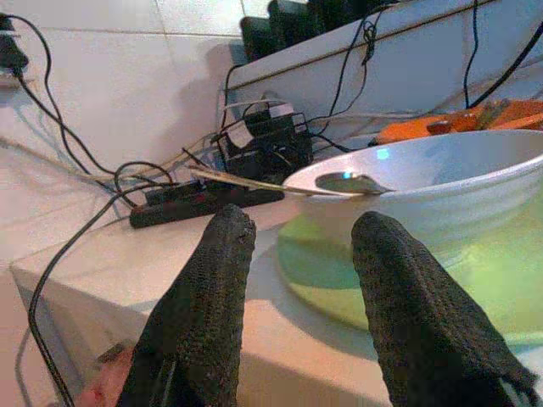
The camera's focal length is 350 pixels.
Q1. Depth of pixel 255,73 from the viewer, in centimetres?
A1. 78.7 centimetres

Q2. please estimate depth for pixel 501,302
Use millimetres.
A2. 165 millimetres

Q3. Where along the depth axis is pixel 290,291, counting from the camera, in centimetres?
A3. 23.8 centimetres

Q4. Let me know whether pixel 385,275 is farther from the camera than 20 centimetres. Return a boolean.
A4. false

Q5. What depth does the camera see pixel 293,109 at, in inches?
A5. 30.3 inches

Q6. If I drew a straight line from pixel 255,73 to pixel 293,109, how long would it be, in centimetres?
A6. 12.7 centimetres

